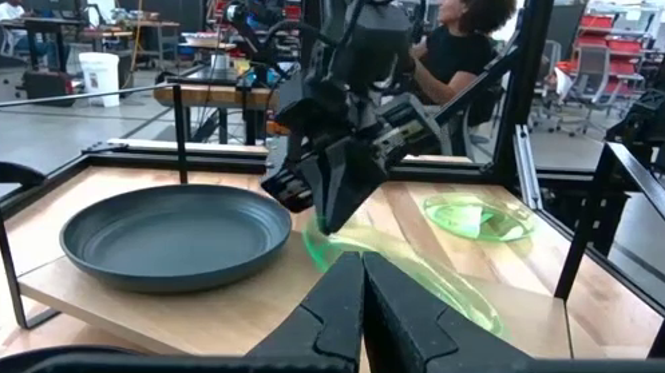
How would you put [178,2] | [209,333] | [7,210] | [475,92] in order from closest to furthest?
[209,333], [7,210], [475,92], [178,2]

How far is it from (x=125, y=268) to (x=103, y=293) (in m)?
0.032

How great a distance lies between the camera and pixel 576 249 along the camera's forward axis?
36.0cm

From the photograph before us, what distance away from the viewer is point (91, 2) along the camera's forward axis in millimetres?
4422

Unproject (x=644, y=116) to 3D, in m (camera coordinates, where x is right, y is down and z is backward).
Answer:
(0.595, -0.133, -0.832)

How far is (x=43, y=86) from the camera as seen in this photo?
172.74 inches

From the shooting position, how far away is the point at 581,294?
18.57 inches

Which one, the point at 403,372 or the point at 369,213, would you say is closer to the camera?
the point at 403,372

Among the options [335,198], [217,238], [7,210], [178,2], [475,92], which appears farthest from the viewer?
[178,2]

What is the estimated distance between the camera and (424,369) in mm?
59

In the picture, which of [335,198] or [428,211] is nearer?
[335,198]

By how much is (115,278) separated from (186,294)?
0.053 meters

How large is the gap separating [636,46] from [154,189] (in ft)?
15.967

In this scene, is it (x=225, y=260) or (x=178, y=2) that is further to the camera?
(x=178, y=2)

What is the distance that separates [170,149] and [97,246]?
19.16 inches

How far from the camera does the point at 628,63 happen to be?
4.108m

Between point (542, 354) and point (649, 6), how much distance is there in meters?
4.856

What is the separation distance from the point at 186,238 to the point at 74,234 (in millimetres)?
98

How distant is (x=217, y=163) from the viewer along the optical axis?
2.575 feet

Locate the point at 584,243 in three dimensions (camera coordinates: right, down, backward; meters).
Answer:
(0.207, 0.048, -0.357)

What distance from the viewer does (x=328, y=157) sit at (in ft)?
1.344

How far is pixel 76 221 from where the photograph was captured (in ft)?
1.242

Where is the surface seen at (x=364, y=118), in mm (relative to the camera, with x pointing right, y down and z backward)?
(30, -64, -413)
